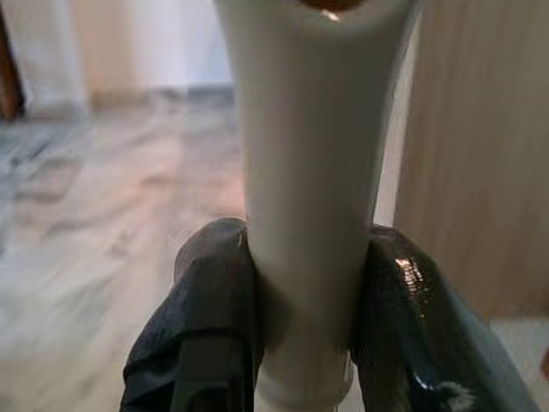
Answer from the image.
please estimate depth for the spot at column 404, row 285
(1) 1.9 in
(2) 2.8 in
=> (2) 2.8 in
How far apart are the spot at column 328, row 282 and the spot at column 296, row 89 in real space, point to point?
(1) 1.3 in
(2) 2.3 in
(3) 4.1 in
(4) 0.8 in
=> (1) 1.3 in
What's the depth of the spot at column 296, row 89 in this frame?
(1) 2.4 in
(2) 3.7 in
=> (1) 2.4 in
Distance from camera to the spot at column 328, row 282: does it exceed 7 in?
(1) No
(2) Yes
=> (1) No
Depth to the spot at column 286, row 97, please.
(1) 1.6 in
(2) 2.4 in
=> (2) 2.4 in
